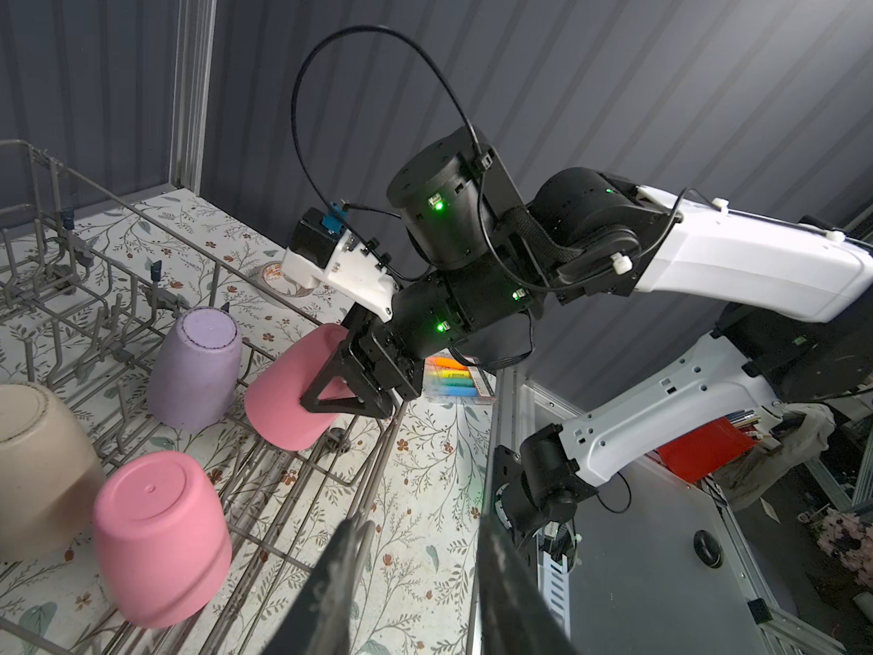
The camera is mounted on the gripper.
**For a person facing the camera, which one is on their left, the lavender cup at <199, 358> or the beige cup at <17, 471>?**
the lavender cup

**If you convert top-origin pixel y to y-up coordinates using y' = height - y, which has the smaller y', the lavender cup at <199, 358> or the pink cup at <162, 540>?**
the pink cup

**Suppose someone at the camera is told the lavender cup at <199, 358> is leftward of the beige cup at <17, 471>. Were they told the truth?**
no

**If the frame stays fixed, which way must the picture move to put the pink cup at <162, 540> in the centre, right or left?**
right

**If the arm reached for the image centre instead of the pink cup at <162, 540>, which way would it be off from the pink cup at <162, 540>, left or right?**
right

